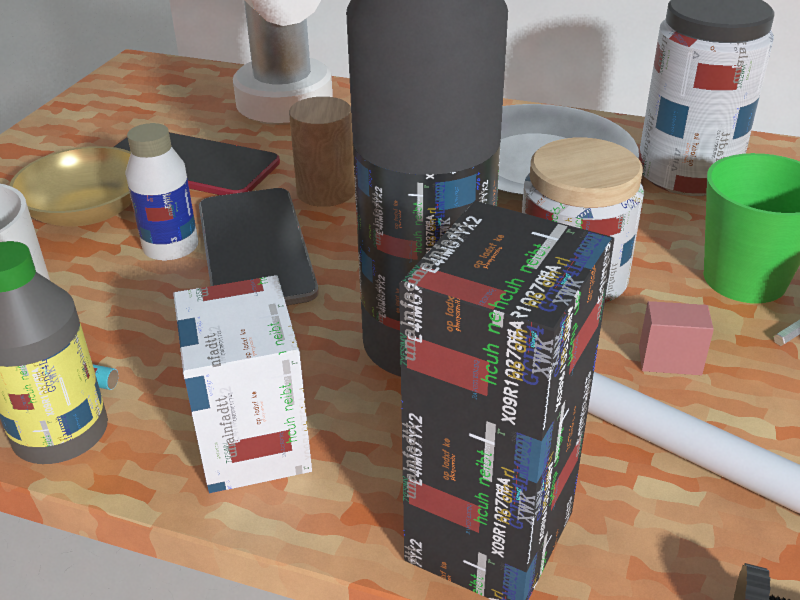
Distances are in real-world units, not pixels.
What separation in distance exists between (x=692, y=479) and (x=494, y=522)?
0.160 meters

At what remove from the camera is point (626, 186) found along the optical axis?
603mm

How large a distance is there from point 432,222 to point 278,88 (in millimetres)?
416

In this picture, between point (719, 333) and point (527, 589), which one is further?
point (719, 333)

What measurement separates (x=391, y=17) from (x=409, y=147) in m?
0.071

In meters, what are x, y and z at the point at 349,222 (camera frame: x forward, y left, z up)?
(0.756, 0.042, 0.064)

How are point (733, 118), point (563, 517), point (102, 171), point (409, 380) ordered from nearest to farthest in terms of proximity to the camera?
point (409, 380) → point (563, 517) → point (733, 118) → point (102, 171)

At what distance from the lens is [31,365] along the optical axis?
1.646 ft

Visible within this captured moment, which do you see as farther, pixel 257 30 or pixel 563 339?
pixel 257 30

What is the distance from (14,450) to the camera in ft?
1.808

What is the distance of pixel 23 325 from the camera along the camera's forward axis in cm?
49.2

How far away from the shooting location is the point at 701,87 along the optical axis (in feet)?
2.355

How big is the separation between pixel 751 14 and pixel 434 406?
47.7 cm

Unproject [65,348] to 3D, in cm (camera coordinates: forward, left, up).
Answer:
(51.2, 18.8, -2.7)

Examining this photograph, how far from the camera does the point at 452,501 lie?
438mm

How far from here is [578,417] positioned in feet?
1.460

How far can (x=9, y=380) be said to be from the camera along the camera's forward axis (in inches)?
19.90
